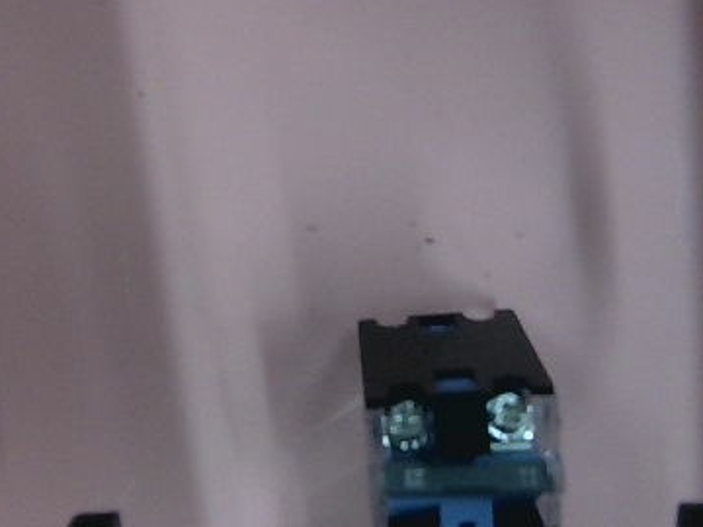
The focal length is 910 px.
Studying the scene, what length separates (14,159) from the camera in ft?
0.533

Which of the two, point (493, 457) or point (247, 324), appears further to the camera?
point (247, 324)

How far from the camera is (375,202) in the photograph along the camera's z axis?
16.7cm

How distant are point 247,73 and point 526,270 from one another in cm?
6.3

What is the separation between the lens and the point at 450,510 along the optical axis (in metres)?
0.145

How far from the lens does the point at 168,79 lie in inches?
6.26

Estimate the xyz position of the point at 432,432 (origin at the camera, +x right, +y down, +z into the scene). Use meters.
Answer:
(0.012, 0.026, 0.142)

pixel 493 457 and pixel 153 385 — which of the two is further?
pixel 153 385

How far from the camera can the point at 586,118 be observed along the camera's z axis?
0.534ft

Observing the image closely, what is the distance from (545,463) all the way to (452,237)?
0.148 feet

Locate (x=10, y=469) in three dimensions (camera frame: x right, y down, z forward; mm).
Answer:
(-68, 41, 181)

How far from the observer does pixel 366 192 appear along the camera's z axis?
16.6cm

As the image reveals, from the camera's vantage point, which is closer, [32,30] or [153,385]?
[32,30]

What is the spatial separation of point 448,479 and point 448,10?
0.079 m

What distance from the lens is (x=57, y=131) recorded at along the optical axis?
16.1 cm

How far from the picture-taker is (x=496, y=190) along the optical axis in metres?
0.166

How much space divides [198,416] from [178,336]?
17mm

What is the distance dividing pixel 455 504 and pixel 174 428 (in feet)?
0.201

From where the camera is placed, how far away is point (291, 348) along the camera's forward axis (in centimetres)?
17.5

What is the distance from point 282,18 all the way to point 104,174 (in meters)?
0.043

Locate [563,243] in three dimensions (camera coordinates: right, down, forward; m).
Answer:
(0.039, -0.004, 0.170)
